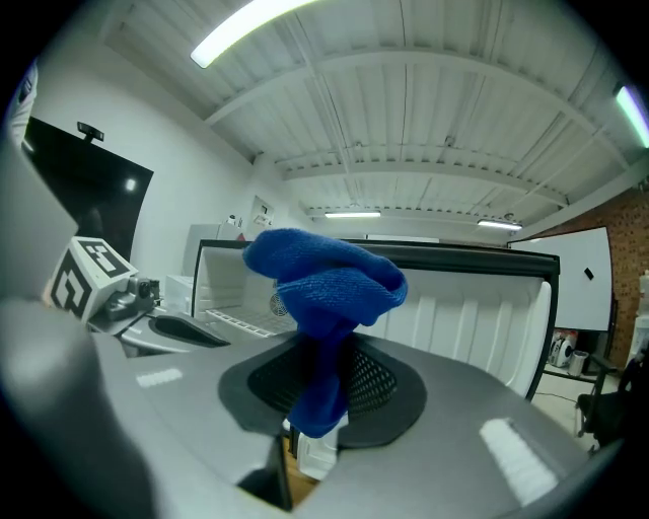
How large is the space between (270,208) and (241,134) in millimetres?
1217

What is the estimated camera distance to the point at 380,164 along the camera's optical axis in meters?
2.044

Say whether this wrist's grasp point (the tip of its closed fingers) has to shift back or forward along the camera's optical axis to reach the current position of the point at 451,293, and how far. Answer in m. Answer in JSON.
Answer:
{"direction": "forward", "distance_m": 0.055}

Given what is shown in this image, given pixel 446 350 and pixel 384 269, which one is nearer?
pixel 384 269

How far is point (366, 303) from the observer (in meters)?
0.079

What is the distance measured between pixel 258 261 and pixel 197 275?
0.462 metres

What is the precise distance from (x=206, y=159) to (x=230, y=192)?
0.531m

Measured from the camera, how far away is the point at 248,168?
2.045 meters

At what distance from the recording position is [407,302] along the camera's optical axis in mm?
180

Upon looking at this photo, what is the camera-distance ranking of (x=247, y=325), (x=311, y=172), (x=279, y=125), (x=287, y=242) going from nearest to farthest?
(x=287, y=242), (x=247, y=325), (x=279, y=125), (x=311, y=172)

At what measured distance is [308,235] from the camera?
0.088 m

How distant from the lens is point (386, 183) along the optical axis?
254.5 centimetres

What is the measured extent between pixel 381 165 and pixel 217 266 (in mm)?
2419

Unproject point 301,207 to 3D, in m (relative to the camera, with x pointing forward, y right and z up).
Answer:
(3.828, -0.668, 1.259)

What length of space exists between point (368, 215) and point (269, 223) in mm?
1909

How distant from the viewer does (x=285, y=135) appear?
68.97 inches

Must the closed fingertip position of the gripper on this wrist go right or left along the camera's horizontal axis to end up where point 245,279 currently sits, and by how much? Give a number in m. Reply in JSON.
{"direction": "left", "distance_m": 0.317}

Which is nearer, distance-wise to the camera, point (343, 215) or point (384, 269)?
point (384, 269)

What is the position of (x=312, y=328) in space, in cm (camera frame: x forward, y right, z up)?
(8.9, -0.9, -4.5)

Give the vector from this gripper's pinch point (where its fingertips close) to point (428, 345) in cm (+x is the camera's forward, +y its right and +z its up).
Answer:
(5.5, 13.8, -6.3)

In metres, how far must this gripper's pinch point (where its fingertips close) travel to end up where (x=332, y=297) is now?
0.044

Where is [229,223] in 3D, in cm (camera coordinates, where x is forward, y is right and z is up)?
(129.3, -92.6, 30.8)

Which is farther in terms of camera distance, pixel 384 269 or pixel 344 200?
pixel 344 200

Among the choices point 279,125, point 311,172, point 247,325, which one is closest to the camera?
point 247,325

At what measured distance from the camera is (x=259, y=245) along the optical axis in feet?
0.288

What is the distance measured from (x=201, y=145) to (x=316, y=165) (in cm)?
173.6

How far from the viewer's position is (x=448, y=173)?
171.6 centimetres
